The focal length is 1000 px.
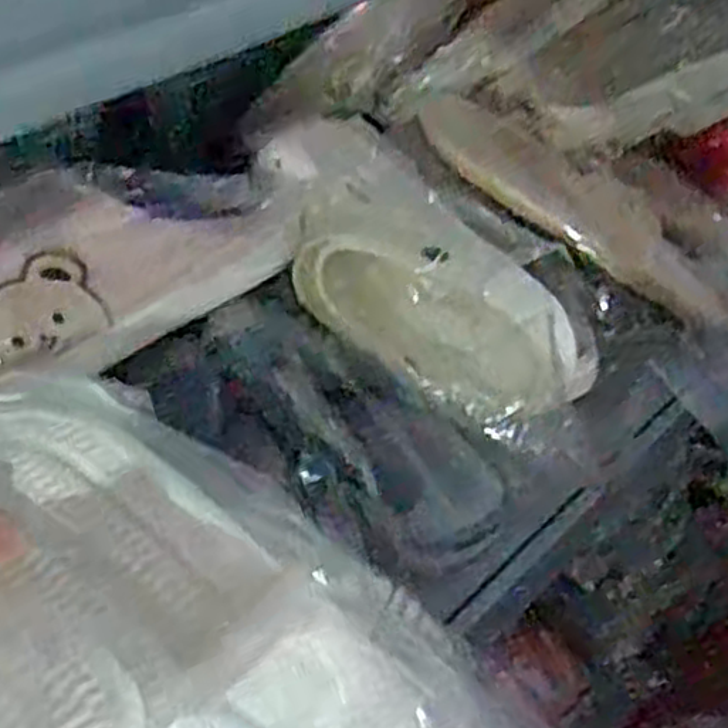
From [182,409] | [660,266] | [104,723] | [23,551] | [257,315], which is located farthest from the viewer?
[660,266]

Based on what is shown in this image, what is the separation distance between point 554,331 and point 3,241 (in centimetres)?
30.2

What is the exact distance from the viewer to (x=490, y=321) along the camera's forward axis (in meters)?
0.547

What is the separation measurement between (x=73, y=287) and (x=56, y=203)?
46mm

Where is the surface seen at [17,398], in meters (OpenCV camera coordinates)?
(-0.153, 0.015, 0.443)

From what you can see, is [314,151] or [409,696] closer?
[409,696]

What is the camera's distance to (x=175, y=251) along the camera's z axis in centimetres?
55.5

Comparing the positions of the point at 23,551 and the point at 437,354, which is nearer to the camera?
the point at 23,551

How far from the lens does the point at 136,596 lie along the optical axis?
1.223 ft

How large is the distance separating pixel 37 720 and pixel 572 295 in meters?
0.399

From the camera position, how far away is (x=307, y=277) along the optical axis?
575mm

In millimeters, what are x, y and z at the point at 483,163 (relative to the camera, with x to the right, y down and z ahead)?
(74, -124, 622)

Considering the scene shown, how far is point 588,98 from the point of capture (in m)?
0.672

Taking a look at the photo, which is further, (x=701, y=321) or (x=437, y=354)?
(x=701, y=321)

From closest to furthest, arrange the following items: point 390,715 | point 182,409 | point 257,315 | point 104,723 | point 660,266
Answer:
point 104,723 → point 390,715 → point 182,409 → point 257,315 → point 660,266

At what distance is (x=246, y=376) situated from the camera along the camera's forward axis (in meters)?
0.532

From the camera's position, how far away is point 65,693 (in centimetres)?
29.0

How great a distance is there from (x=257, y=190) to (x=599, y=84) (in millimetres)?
249

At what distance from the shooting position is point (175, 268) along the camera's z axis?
1.807 ft

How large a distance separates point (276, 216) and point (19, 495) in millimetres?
247

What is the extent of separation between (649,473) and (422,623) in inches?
8.65

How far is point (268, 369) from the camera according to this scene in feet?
1.770

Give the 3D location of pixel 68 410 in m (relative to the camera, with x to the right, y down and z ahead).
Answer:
(-0.129, 0.020, 0.438)
